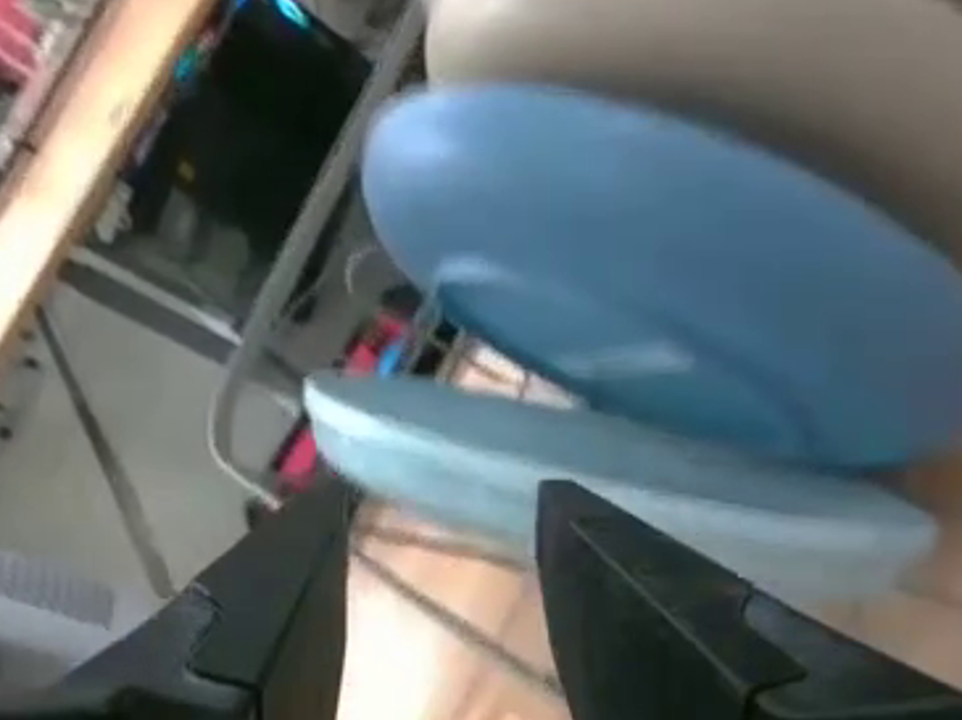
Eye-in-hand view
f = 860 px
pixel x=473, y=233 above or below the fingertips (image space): Above
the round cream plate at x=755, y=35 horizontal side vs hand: Right
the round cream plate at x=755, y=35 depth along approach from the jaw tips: 11 cm
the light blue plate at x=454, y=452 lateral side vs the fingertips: Right
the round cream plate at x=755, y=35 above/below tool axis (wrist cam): 6 cm up
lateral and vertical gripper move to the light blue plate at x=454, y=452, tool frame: 1 cm right, then 3 cm down
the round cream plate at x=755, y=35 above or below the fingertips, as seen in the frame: Above
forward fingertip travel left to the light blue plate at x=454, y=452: 9 cm
